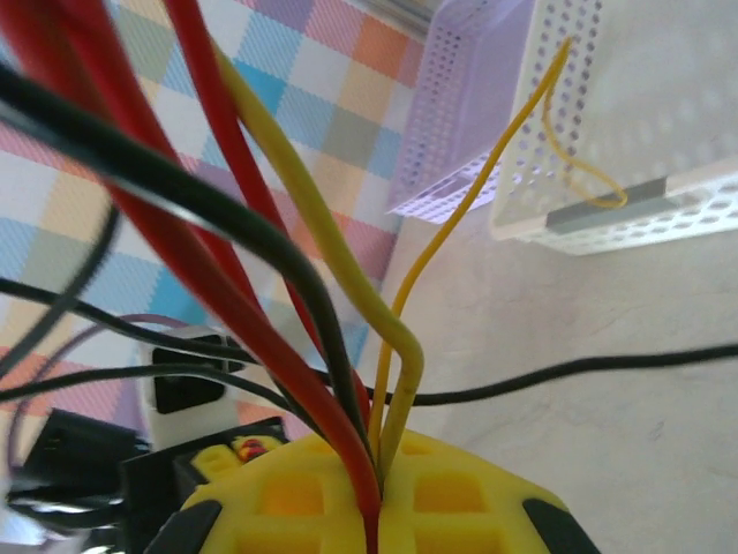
Question: Quick one: depth of the spot at [160, 44] (cm)? Answer in a sentence.
Answer: It's 68.6 cm away.

Question: How far does the spot at [657, 219] lie from the point of view of this shot (cm)? Tell me briefly.
Answer: Looks like 26.4 cm.

Question: Out of the spot at [588, 407] and the spot at [513, 444], which is closer in? Tell me briefly.
Answer: The spot at [588, 407], by the look of it.

Question: The spot at [514, 320] and the spot at [399, 118]: which is further from the camera? Answer in a sentence.
Answer: The spot at [399, 118] is further.

